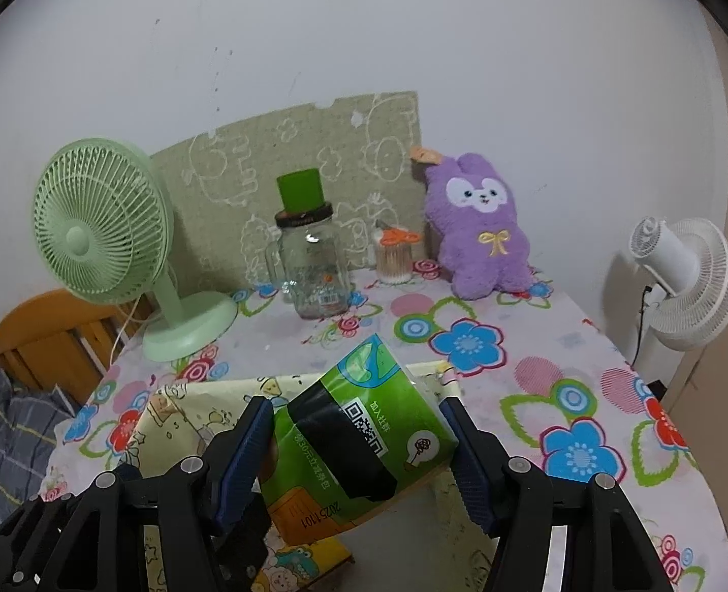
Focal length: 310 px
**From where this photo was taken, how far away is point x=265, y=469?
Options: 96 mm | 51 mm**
96 mm

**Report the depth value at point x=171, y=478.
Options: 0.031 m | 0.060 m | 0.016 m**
0.060 m

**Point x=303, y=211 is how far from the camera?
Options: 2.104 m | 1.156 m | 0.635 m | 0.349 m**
0.349 m

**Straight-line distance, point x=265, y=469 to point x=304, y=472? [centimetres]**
1.5 cm

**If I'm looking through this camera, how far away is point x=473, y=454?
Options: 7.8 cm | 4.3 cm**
7.8 cm

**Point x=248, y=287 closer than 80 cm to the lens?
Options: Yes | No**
Yes

